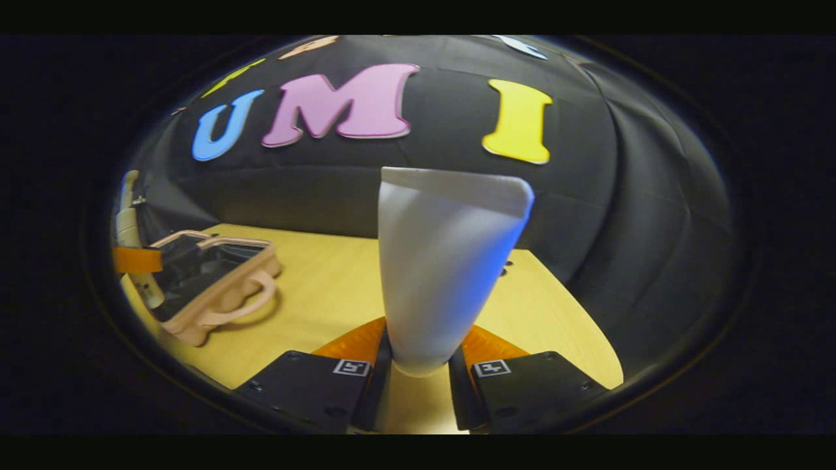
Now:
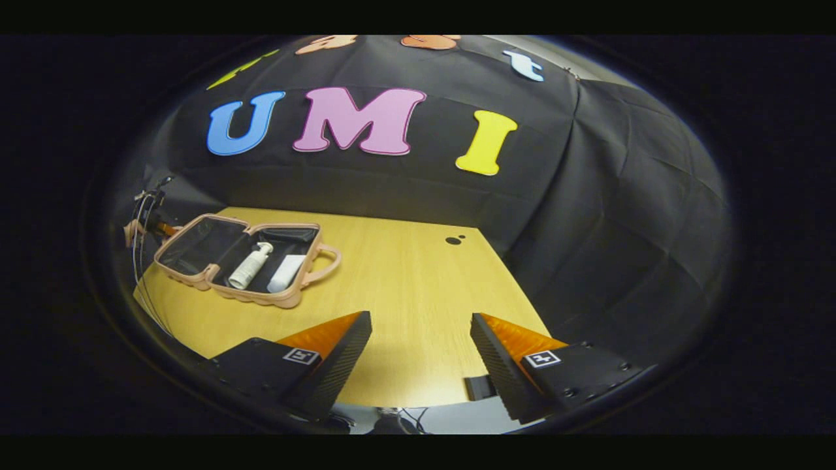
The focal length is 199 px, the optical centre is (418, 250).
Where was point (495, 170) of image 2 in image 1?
[544, 155]
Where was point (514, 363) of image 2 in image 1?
on the gripper
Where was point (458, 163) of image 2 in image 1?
[487, 144]
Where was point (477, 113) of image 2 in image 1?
[492, 82]
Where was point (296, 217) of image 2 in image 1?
[273, 236]
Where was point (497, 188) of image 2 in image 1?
[551, 185]
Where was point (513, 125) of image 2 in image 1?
[546, 98]
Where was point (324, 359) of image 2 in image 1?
on the gripper
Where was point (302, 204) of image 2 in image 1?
[282, 221]
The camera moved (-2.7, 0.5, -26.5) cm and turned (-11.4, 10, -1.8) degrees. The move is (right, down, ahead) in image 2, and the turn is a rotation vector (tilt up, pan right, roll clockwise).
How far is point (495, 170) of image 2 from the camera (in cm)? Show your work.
Same point in image 1: (544, 155)
Lens distortion: too large to triangulate
Depth ≈ 58.7 cm
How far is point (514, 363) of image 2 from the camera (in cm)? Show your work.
Same point in image 1: it moves with the camera, so can't triangulate
Depth ≈ 7.2 cm
